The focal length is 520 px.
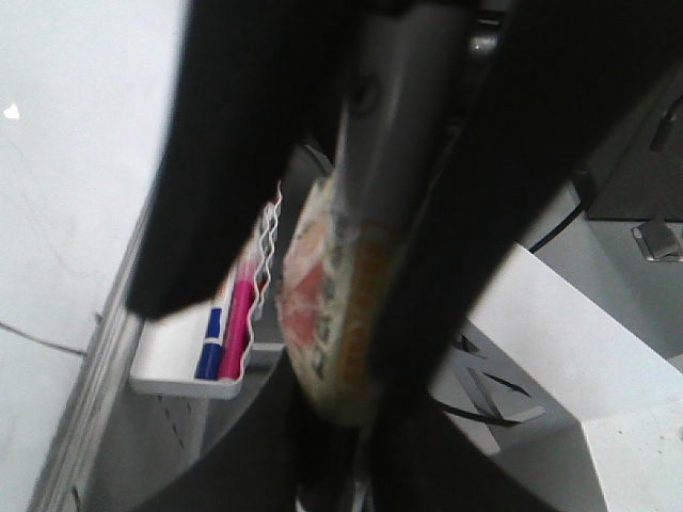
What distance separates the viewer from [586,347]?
1.481 ft

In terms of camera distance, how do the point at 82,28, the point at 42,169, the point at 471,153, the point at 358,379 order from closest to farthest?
1. the point at 471,153
2. the point at 358,379
3. the point at 42,169
4. the point at 82,28

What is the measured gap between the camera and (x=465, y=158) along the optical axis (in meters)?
0.061

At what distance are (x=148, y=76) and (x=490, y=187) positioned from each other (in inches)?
12.84

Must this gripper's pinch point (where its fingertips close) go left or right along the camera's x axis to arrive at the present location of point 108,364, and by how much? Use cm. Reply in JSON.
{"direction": "left", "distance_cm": 10.1}

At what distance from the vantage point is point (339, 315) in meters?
0.079

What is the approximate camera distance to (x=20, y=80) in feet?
0.849

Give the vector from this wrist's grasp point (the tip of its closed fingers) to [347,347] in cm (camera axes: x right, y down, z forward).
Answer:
(0.1, -1.6, -3.6)

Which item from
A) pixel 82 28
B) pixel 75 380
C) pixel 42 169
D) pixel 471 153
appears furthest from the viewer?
pixel 82 28

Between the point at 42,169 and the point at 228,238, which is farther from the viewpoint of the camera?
the point at 42,169

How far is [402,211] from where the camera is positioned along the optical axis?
7.2 cm

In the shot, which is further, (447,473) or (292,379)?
(292,379)

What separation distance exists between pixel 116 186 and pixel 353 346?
9.36 inches

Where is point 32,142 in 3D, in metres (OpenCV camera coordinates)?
(-0.146, -0.044, 0.250)

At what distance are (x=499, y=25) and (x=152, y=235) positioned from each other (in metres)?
0.054

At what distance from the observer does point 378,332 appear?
0.255 feet

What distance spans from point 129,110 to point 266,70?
28.4cm

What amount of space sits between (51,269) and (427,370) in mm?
206

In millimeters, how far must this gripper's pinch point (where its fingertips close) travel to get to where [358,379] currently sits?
36

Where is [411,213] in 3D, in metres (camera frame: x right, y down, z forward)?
(0.010, -0.003, 0.072)

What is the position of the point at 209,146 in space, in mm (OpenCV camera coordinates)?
(-16, -11, 65)

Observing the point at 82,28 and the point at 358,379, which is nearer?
the point at 358,379

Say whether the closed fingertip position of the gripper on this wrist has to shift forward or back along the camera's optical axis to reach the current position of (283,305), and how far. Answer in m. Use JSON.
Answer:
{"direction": "back", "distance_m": 0.020}

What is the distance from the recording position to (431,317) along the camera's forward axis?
74mm

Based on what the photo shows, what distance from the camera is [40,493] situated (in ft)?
0.631

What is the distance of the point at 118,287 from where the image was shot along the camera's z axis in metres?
0.254
